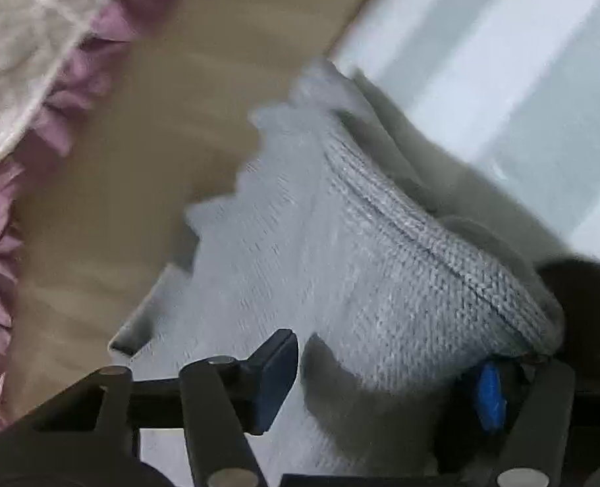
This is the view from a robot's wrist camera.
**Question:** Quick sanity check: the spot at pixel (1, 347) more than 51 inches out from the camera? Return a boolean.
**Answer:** False

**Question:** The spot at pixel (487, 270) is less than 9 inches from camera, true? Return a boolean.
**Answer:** True

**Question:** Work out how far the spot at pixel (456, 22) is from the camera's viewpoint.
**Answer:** 8.8 inches

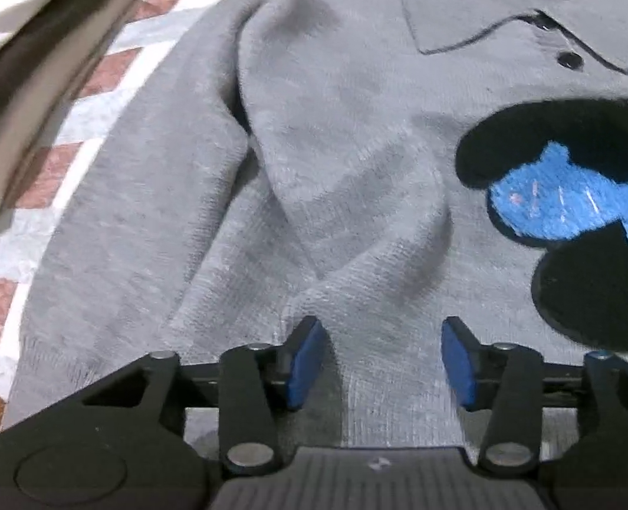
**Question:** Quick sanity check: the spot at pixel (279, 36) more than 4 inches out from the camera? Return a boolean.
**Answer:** True

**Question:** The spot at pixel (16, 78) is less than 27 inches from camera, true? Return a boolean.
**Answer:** True

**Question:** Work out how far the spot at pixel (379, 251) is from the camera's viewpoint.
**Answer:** 7.3 inches

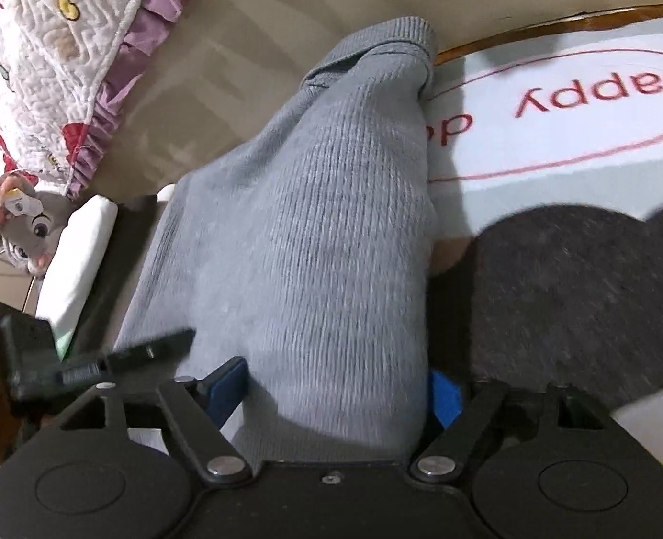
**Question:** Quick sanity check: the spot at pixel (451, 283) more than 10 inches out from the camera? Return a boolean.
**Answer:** False

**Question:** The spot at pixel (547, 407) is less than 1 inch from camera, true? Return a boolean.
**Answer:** False

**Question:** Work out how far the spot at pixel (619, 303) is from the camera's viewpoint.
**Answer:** 4.3 inches

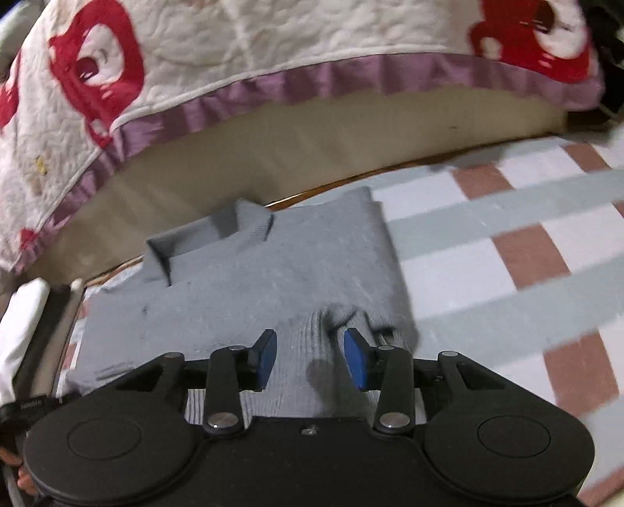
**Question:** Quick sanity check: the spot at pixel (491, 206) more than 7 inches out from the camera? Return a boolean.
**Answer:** True

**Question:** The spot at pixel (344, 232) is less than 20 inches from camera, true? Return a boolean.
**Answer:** True

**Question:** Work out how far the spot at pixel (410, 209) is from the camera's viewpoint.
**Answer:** 13.2 inches

